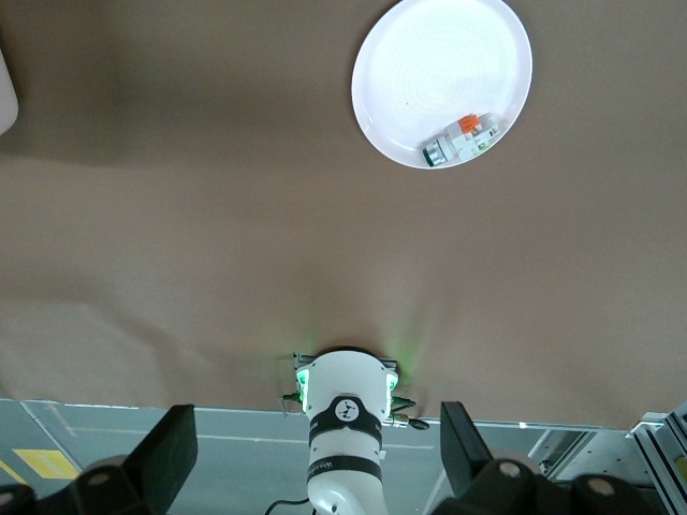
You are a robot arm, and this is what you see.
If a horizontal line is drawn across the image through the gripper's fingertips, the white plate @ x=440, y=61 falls above it.
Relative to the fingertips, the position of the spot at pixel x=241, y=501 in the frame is lower.
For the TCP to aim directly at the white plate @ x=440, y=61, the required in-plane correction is 11.2 cm to the right and 23.3 cm up.
